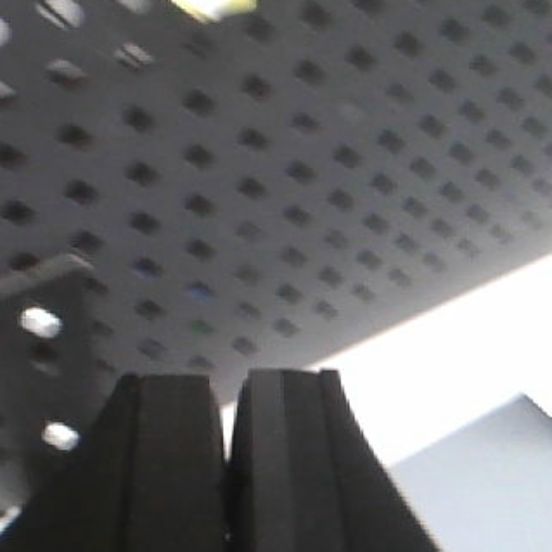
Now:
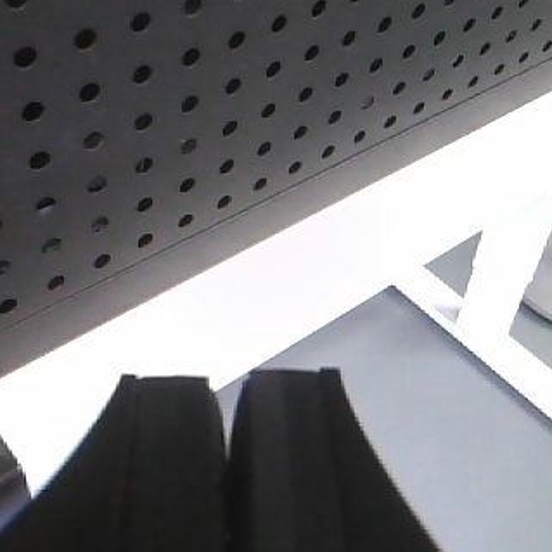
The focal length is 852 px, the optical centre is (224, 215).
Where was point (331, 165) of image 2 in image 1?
[469, 260]
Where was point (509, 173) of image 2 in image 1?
out of view
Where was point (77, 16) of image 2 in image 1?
[247, 119]
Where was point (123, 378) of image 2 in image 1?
on the gripper
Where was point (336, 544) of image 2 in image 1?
on the gripper
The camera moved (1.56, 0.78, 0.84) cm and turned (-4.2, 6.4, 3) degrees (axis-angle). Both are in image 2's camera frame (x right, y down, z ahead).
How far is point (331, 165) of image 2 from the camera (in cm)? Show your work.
Same point in image 1: (469, 260)
Lens distortion: small
With the camera's turn undone = (469, 260) rotated by (4.2, -6.4, -3) degrees = (369, 187)
Parallax in x = 369 - 331 = 38 px
Pixels from centre = 369 - 224 = 145 px
Depth = (focal length × move right - pixels from centre × move ahead) / parallax = (852 × 1.56 - 145 × 0.84) / 38 = (1329.12 - 121.8) / 38 = 1207.32 / 38 = 31.8 cm
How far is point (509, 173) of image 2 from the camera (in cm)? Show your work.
Same point in image 1: out of view, so can't triangulate
Depth by eye ≈ 37.2 cm
